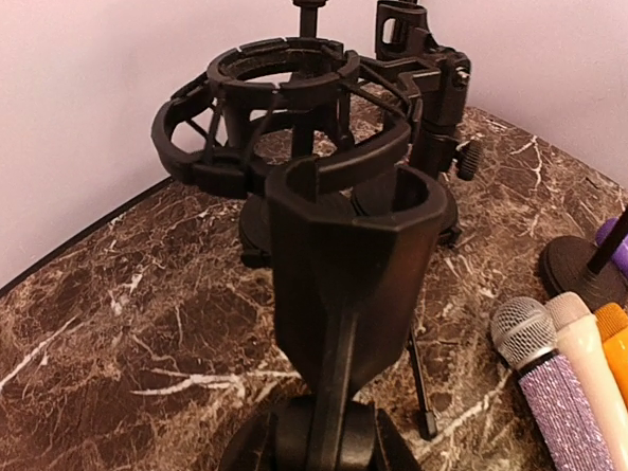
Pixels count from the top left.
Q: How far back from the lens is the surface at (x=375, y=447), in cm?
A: 6.5
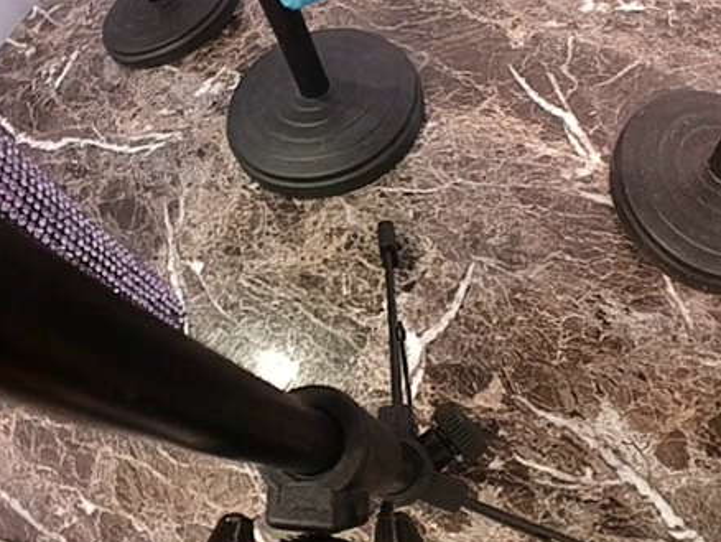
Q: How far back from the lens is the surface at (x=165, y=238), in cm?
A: 30.0
